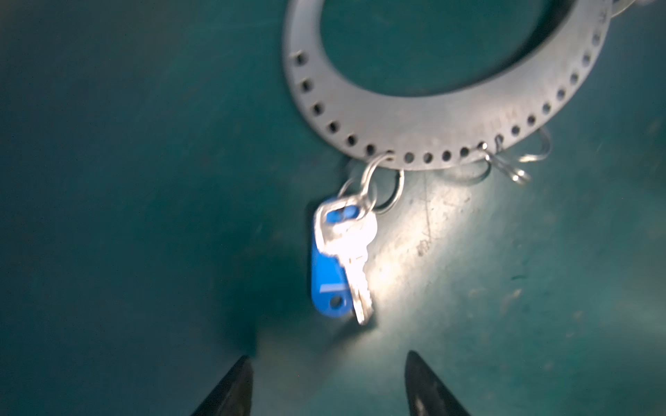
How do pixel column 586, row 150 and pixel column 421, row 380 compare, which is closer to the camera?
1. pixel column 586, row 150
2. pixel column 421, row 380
2
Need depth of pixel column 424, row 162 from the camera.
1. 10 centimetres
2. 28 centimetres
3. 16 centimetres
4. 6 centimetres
1
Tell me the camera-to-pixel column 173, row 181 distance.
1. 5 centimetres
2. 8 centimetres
2
